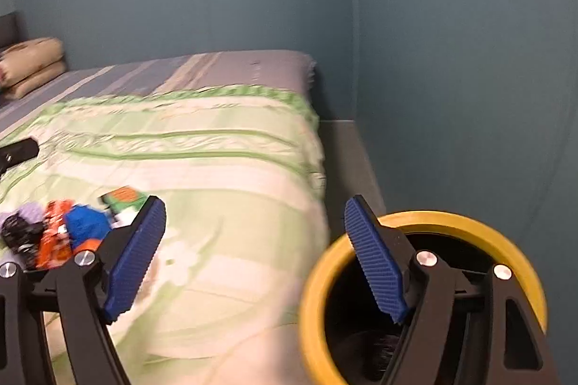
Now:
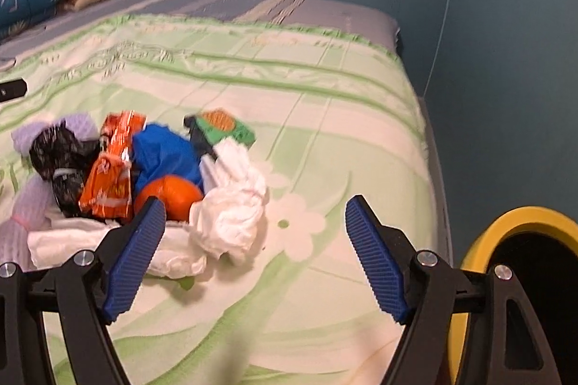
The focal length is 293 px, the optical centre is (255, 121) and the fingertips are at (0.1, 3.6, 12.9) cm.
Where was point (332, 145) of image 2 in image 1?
[211, 198]
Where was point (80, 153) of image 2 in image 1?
[34, 232]
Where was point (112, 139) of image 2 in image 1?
[52, 220]
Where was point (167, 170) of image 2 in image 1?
[90, 235]
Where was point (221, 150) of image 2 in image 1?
[123, 217]
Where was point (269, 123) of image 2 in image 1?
[166, 189]
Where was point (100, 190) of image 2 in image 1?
[49, 255]
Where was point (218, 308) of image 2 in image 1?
[129, 321]
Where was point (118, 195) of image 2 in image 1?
[63, 257]
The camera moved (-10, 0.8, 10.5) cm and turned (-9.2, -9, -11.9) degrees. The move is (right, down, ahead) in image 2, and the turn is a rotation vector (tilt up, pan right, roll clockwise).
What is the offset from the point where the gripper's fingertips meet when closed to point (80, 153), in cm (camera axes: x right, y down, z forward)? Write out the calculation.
Match in image 1: (34, 232)
Lens distortion: too large to triangulate
Estimated depth ≈ 24.5 cm
Right of the camera ≈ -16.9 cm
Down from the camera ≈ 3.1 cm
Offset = (right, down, depth) − fingertips = (-16.9, 3.1, 24.5) − (0.1, 3.6, 12.9) = (-17.0, -0.5, 11.6) cm
Between the fingers? no
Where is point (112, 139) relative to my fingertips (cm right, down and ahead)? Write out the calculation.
Match in image 1: (52, 220)
Lens distortion: too large to triangulate
Estimated depth ≈ 25.1 cm
Right of the camera ≈ -13.4 cm
Down from the camera ≈ 1.6 cm
Offset = (right, down, depth) − fingertips = (-13.4, 1.6, 25.1) − (0.1, 3.6, 12.9) = (-13.5, -2.0, 12.2) cm
Between the fingers? no
